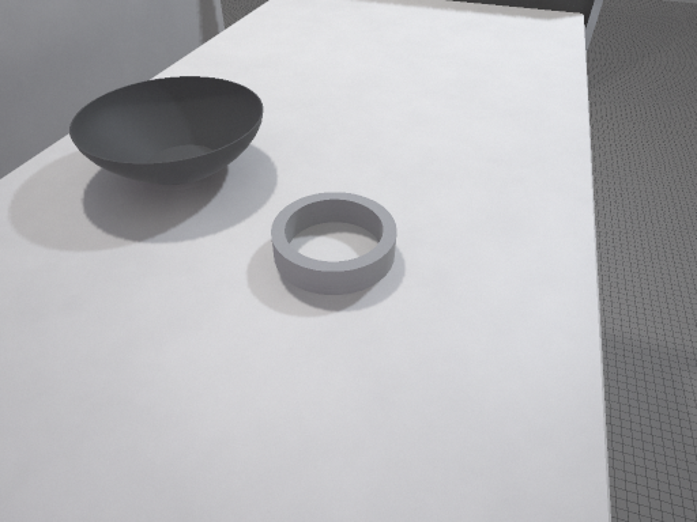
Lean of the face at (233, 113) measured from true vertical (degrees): 43
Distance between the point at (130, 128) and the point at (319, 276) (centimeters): 29
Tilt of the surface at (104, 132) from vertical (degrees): 41
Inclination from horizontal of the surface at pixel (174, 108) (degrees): 46
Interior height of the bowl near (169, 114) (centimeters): 5
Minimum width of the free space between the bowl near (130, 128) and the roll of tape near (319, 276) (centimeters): 7
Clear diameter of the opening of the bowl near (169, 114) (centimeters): 17
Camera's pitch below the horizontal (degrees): 43
